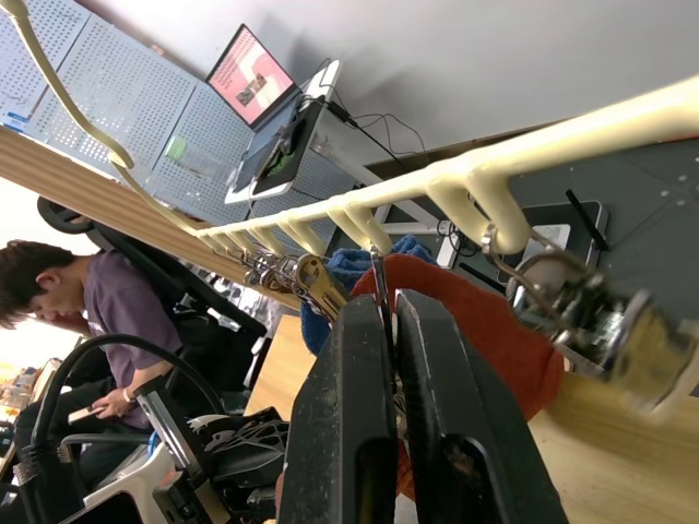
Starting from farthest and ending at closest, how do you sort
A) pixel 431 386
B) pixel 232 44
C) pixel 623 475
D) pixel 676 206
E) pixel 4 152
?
pixel 232 44, pixel 676 206, pixel 4 152, pixel 623 475, pixel 431 386

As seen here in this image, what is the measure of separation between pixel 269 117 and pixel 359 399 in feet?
4.910

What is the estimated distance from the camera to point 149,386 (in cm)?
23.5

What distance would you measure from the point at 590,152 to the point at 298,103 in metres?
1.282

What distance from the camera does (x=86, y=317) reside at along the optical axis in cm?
121.2

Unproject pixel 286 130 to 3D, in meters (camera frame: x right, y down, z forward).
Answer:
(-0.176, -0.359, 1.187)

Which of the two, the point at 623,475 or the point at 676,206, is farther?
the point at 676,206

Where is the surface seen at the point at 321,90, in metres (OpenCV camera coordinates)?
(-0.077, -0.461, 1.157)

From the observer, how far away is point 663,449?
0.257 metres

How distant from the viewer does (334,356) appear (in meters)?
0.073

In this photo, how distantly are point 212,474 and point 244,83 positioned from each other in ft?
4.581

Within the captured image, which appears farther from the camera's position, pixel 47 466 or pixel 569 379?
pixel 569 379

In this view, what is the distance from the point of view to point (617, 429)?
0.278 m

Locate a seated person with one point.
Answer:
(75, 317)

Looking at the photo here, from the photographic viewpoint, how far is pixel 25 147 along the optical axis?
41.7cm

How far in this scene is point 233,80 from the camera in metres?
1.405

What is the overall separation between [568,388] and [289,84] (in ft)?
3.965

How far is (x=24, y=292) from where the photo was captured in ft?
3.616
